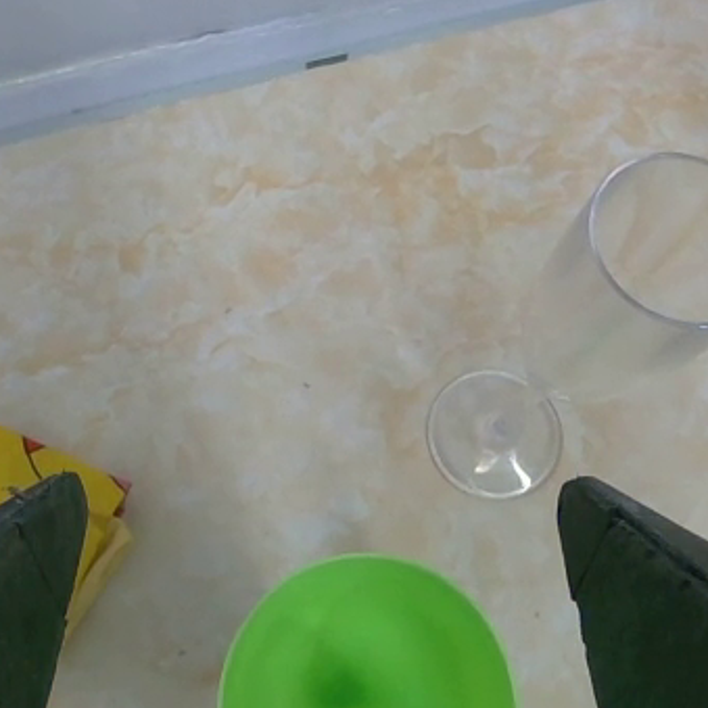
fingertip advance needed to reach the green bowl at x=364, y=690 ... 1 cm
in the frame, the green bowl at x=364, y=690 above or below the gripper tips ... below
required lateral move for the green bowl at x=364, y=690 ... right
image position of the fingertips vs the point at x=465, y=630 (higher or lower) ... higher
